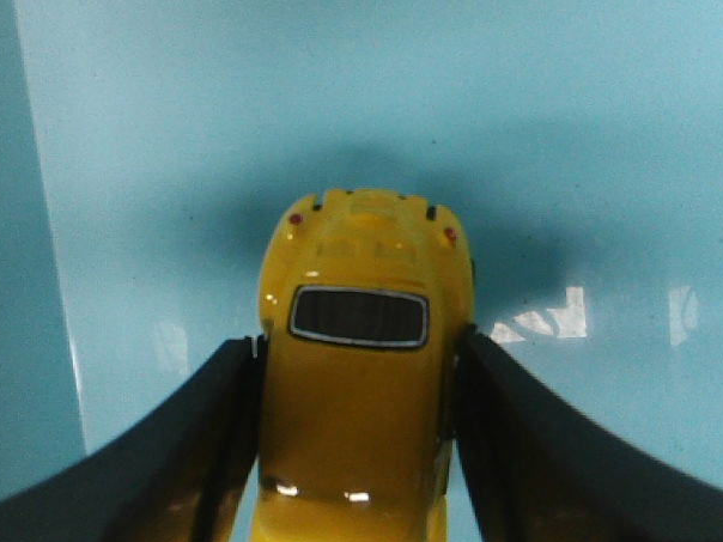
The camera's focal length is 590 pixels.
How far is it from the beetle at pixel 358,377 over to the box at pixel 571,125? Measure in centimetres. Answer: About 10 centimetres.
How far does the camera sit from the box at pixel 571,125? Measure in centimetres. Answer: About 17 centimetres.
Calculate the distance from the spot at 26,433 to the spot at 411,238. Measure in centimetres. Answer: About 13 centimetres.
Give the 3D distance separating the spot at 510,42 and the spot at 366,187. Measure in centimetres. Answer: About 6 centimetres.
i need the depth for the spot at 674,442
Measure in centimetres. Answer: About 18 centimetres.
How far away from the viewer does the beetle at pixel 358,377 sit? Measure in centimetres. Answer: About 11 centimetres.
